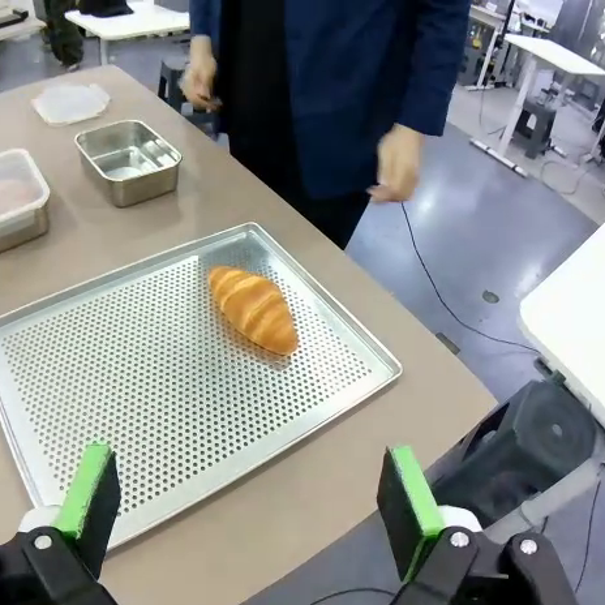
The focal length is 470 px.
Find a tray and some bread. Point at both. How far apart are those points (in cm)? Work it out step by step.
Tray: pixel (127, 359), depth ≈ 50.7 cm
Bread: pixel (252, 303), depth ≈ 51.4 cm
Offset in the image plane ≈ 15.0 cm
Depth offset = 51.4 - 50.7 = 0.7 cm
Distance = √(offset in the image plane² + depth offset²) = √(15.0² + 0.7²) = 15.0 cm
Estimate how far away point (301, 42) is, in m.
0.633
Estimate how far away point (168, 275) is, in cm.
59.5
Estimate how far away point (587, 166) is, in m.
3.211
